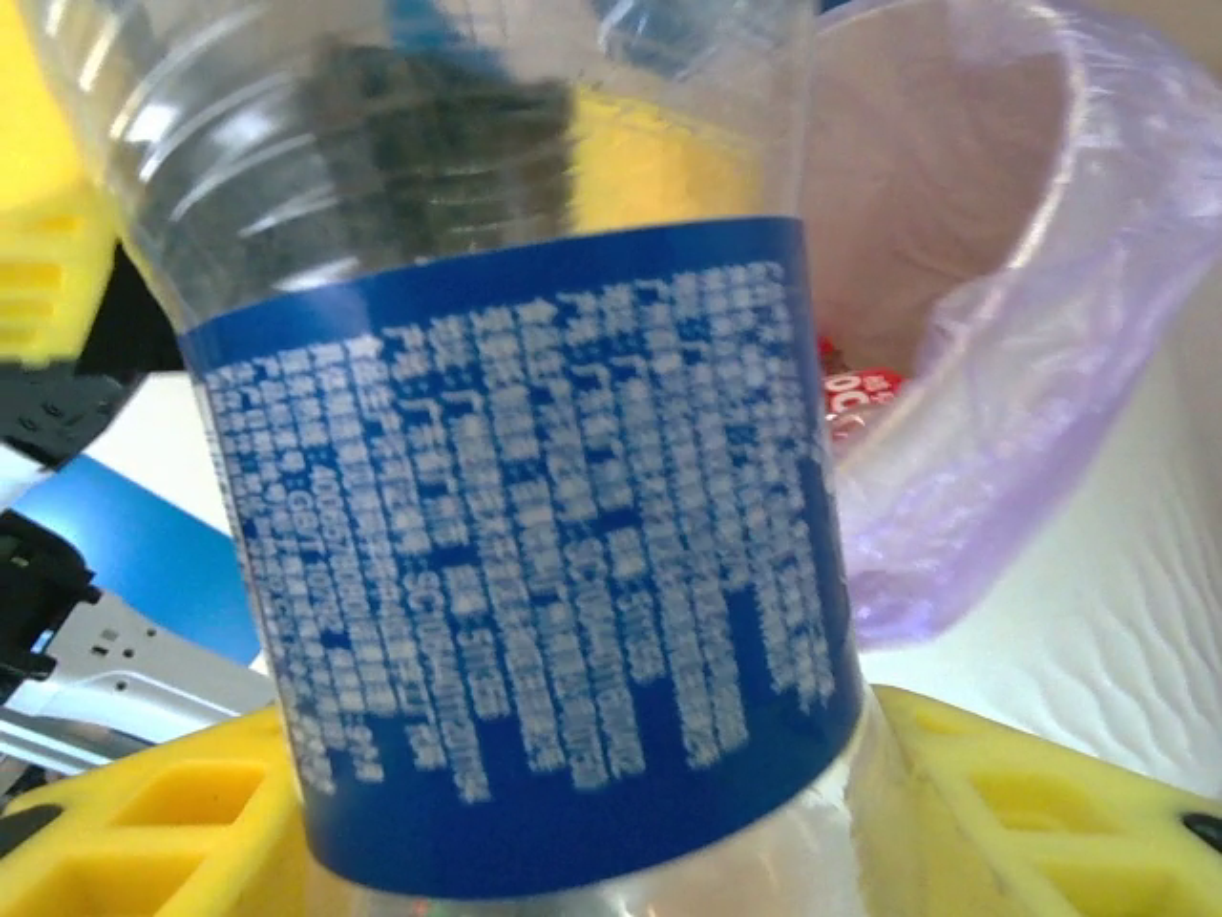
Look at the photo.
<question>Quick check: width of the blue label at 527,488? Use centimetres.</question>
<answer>About 5.1 cm, judging by the image.</answer>
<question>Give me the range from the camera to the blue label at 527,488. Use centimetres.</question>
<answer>It's roughly 5.6 cm from the lens.</answer>
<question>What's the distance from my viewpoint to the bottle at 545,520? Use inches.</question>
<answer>The bottle at 545,520 sits about 2.2 in away.</answer>
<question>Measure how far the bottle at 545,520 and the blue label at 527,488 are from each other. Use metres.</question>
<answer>I'd say 0.003 m.</answer>
